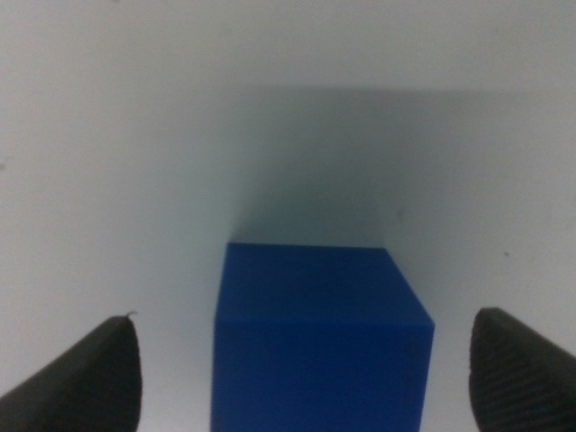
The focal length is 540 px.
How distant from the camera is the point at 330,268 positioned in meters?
0.161

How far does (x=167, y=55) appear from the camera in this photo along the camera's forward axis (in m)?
0.158

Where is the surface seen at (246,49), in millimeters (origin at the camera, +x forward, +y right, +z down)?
(157, -12, -48)

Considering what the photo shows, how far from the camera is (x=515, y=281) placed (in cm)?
17.9

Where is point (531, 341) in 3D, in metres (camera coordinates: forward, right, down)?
(0.099, 0.044, 0.023)

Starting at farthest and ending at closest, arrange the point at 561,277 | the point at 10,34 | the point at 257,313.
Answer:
1. the point at 561,277
2. the point at 10,34
3. the point at 257,313

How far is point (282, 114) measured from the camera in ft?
0.528

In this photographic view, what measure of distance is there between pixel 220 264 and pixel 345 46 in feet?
0.254

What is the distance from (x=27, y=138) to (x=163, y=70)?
4.6 centimetres

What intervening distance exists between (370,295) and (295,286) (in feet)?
0.066

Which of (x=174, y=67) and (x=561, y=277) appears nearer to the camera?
(x=174, y=67)

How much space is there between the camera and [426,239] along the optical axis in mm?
173

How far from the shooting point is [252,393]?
0.134 metres

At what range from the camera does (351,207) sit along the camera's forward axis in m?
0.169

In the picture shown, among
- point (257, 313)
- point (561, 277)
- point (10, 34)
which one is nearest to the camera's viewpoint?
point (257, 313)

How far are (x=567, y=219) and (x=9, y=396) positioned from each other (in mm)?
161

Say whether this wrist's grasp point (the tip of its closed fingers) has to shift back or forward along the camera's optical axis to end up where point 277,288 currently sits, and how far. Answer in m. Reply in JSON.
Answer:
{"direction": "forward", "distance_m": 0.026}

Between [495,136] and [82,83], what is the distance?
0.406 ft

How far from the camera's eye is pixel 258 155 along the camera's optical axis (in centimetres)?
16.4

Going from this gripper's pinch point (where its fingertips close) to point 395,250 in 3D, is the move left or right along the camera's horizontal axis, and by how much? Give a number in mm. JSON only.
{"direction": "right", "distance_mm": 31}

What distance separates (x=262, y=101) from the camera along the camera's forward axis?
0.160 meters

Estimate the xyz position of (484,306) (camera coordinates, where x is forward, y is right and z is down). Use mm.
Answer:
(182, 65, 30)

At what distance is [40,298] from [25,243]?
0.019 m

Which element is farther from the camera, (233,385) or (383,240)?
(383,240)

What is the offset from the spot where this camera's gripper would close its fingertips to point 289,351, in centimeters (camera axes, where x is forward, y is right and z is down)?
(1.2, -0.3, 0.1)

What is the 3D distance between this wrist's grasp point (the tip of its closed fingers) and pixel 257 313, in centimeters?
1.8
